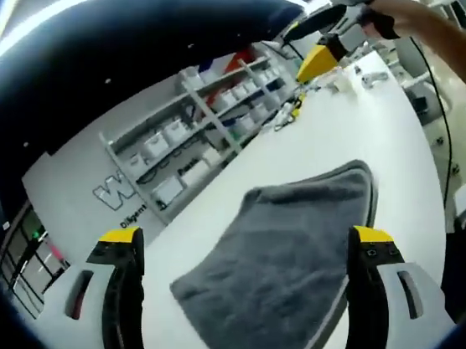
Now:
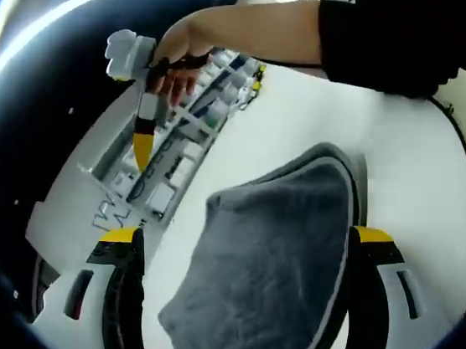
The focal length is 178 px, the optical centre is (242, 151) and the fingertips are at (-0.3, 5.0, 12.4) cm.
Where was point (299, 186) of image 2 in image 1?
[335, 186]
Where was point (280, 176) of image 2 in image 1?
[319, 179]
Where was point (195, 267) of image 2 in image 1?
[222, 246]
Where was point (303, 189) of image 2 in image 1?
[338, 188]
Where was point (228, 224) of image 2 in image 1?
[265, 212]
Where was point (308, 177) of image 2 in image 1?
[342, 182]
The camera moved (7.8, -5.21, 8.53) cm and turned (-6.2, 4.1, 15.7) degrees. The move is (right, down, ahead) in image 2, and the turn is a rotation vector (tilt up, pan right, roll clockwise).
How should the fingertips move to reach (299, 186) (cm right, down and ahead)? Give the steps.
Same point in image 1: (335, 186)
Lens distortion: large, but it has little effect on this depth
With the camera's turn undone = (335, 186) rotated by (6.2, -4.1, -15.7) degrees = (322, 142)
Disparity in y = 142 - 186 = -44 px
Pixels from centre = 142 - 151 = -9 px
Depth = (focal length * move down - pixels from centre * move ahead) / disparity = (178 * (-5.21) - (-9) * 8.53) / (-44) = (-927.38 - (-76.77)) / (-44) = -850.61 / (-44) = 19.3 cm
Right of the camera ≈ 6.5 cm
Down from the camera ≈ 4.0 cm
Offset = (right, down, depth) - fingertips = (6.5, 4.0, 19.3) - (-0.3, 5.0, 12.4) = (6.8, -1.0, 6.9) cm
Between the fingers? no
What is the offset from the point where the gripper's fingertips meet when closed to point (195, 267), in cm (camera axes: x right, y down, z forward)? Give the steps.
Same point in image 1: (222, 246)
Lens distortion: too large to triangulate
Depth by eye ≈ 28.6 cm
Right of the camera ≈ -9.2 cm
Down from the camera ≈ 22.7 cm
Offset = (right, down, depth) - fingertips = (-9.2, 22.7, 28.6) - (-0.3, 5.0, 12.4) = (-8.9, 17.7, 16.2) cm
Between the fingers? no
